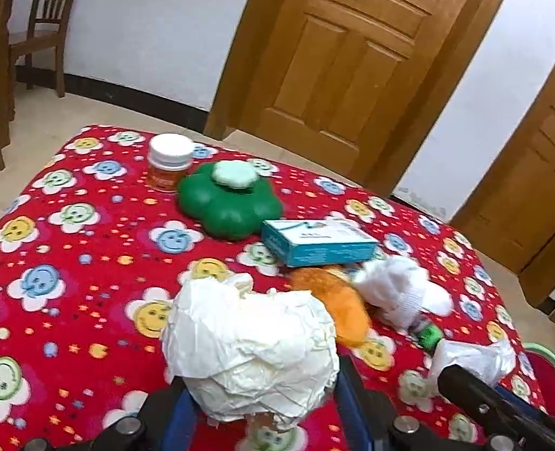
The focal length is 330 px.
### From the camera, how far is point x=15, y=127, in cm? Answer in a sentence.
Point x=15, y=127 appears at a camera distance of 123.3 centimetres.

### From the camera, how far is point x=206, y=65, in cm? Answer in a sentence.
Point x=206, y=65 appears at a camera distance of 145.0 centimetres.

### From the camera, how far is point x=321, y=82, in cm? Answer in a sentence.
Point x=321, y=82 appears at a camera distance of 157.4 centimetres.

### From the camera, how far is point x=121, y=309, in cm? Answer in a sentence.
Point x=121, y=309 appears at a camera distance of 18.7 centimetres.

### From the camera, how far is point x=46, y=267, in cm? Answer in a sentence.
Point x=46, y=267 appears at a camera distance of 18.6 centimetres.

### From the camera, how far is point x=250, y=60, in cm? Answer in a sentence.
Point x=250, y=60 appears at a camera distance of 148.8 centimetres.

